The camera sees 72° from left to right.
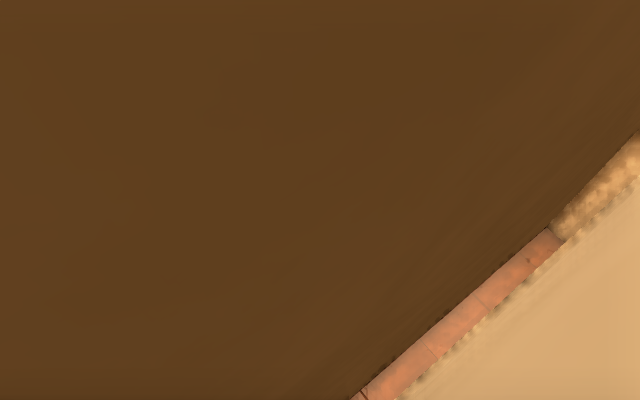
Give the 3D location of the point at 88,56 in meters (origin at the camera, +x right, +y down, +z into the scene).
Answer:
(-0.052, -0.032, 0.099)

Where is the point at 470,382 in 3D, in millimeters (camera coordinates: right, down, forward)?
(23, 28, 68)

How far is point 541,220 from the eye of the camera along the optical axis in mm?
1468

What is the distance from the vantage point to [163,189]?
0.146m

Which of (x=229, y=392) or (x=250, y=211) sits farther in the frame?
(x=229, y=392)

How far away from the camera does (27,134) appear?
4.03 inches

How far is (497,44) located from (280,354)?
0.322 m

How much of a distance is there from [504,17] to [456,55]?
0.033 metres

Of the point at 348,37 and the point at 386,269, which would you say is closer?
the point at 348,37

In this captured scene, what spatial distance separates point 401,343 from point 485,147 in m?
1.049

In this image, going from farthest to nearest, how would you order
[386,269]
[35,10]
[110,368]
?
[386,269] → [110,368] → [35,10]

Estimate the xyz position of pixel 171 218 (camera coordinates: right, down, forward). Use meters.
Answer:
(-0.054, 0.007, 0.160)

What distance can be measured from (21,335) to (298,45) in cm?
13.7

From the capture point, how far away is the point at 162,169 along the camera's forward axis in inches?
5.49

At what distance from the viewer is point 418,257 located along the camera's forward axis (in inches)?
20.55

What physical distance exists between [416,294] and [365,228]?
47.1 cm

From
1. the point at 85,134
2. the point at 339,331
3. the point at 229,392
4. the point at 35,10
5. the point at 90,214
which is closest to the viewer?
the point at 35,10

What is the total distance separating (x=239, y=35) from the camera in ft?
0.400

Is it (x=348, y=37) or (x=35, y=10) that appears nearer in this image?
(x=35, y=10)

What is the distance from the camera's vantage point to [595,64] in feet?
1.358

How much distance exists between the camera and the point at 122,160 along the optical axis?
126 mm

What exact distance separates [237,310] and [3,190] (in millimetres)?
175

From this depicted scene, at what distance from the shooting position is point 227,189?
0.170m
